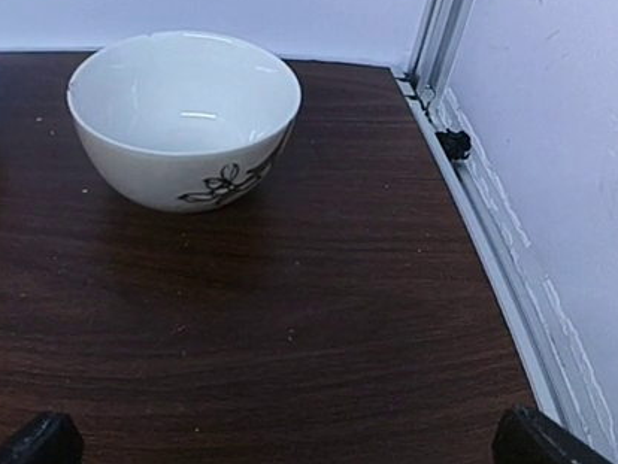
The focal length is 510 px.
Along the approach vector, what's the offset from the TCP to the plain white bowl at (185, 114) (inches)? Still 8.7 inches.
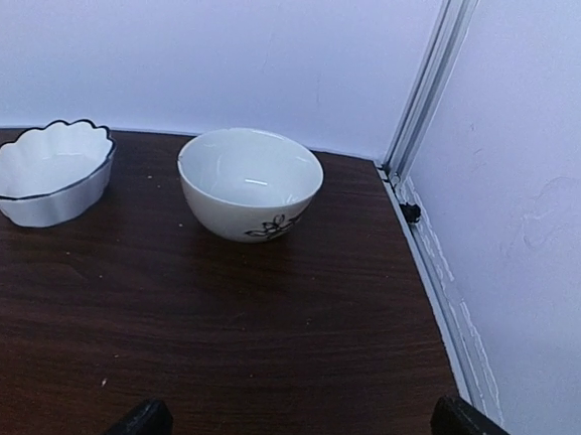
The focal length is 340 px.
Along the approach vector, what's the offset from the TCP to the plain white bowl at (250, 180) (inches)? Still 9.7 inches.
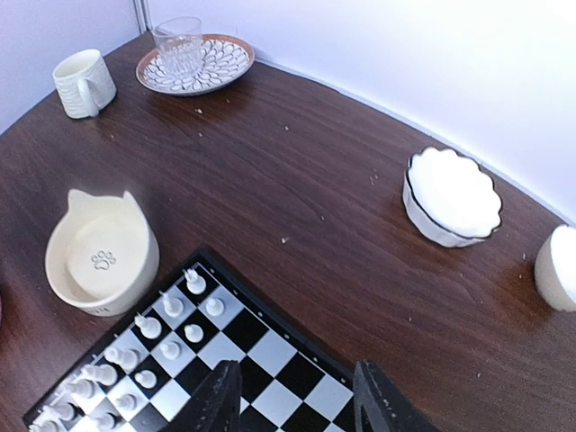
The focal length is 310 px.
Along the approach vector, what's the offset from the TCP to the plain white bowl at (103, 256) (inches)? Still 7.2 inches.
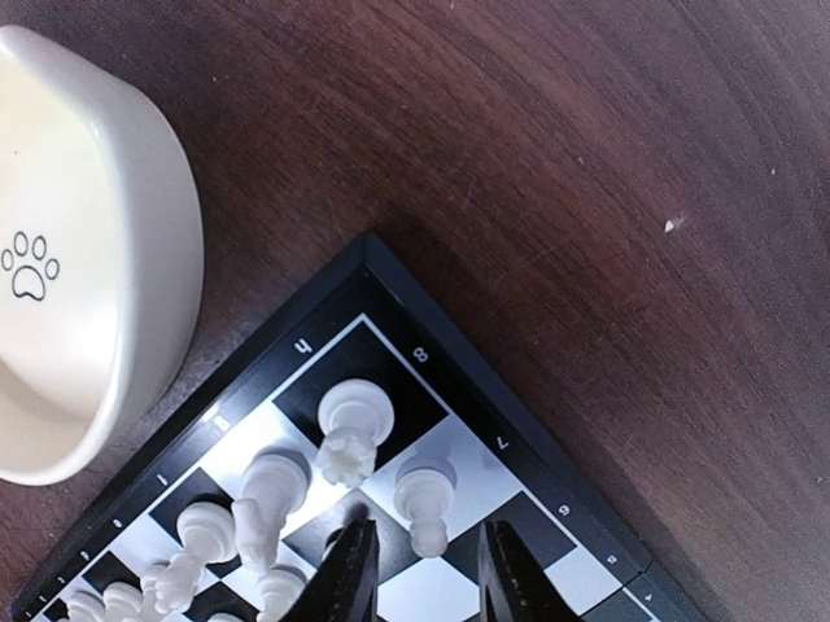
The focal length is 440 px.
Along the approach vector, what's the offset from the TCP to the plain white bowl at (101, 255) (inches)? Still 1.4 inches.
